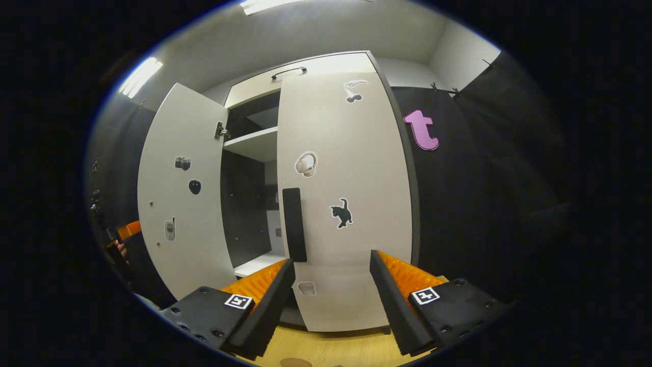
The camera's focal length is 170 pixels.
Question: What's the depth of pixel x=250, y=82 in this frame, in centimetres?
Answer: 42.6

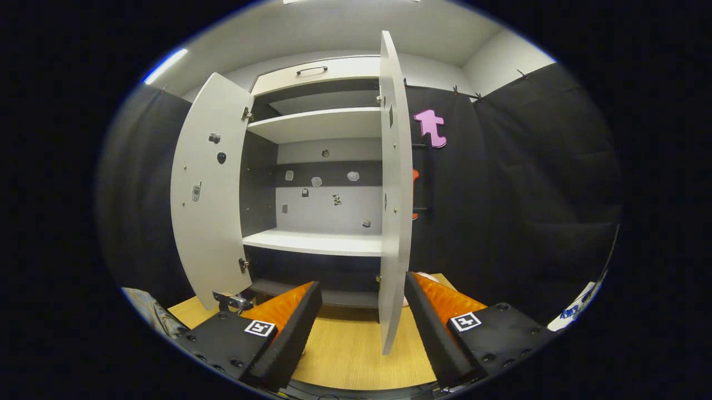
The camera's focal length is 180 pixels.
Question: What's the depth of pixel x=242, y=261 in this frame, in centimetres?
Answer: 50.3

